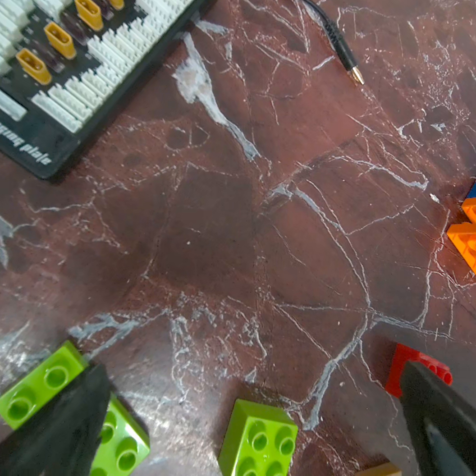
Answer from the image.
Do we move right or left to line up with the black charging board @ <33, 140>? Left.
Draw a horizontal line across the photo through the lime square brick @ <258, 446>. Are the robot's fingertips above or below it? Above.
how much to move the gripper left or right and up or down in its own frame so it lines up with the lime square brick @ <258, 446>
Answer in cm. Right by 0.3 centimeters, down by 8.2 centimeters.
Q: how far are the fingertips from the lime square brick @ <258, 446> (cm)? Approximately 8.5 centimeters.
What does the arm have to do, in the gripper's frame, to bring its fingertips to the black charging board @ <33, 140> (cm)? Left by 9.3 centimeters, up by 5.3 centimeters, forward by 6.3 centimeters.
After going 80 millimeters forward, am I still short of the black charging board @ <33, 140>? No.
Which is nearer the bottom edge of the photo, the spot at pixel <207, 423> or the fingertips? The spot at pixel <207, 423>.
